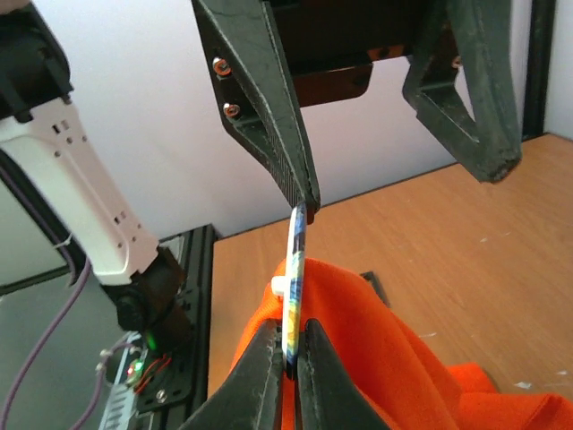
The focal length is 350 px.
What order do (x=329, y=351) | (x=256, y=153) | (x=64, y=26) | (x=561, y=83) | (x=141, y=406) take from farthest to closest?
(x=561, y=83) → (x=64, y=26) → (x=141, y=406) → (x=256, y=153) → (x=329, y=351)

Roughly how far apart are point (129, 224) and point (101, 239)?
0.033 meters

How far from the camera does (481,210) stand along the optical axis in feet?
1.831

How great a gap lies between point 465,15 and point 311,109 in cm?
58.9

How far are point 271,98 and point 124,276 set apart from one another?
348 millimetres

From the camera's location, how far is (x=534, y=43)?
67.0 cm

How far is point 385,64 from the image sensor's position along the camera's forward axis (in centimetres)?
66.1

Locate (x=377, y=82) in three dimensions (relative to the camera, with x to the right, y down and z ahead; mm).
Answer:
(177, -252, 676)

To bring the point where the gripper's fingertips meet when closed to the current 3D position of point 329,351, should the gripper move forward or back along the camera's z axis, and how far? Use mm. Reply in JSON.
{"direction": "back", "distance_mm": 23}

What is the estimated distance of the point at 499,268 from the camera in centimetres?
45.3

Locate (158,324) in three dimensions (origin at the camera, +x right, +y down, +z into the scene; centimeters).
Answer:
(-16.1, 14.0, 43.8)

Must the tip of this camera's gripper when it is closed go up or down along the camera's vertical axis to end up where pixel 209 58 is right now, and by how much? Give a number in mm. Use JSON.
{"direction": "up", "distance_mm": 89}

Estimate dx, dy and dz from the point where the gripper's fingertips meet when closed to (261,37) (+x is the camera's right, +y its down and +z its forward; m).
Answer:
(-0.009, -0.085, 0.008)

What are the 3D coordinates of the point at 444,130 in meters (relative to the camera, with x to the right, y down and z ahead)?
(0.061, -0.032, 0.135)

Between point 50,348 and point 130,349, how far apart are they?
0.168 m

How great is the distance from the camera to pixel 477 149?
0.116 meters

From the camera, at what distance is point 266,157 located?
130 millimetres

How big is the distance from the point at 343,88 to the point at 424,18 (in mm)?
43

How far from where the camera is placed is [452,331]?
397mm

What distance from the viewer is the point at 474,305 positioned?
0.417 m

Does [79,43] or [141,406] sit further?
[79,43]

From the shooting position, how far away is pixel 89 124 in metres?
0.632

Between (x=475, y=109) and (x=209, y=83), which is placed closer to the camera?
(x=475, y=109)

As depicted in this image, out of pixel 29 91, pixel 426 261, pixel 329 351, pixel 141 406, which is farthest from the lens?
pixel 426 261

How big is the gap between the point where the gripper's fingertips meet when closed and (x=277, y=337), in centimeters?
1.3

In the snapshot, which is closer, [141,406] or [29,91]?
[29,91]

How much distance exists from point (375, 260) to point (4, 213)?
73.6 cm
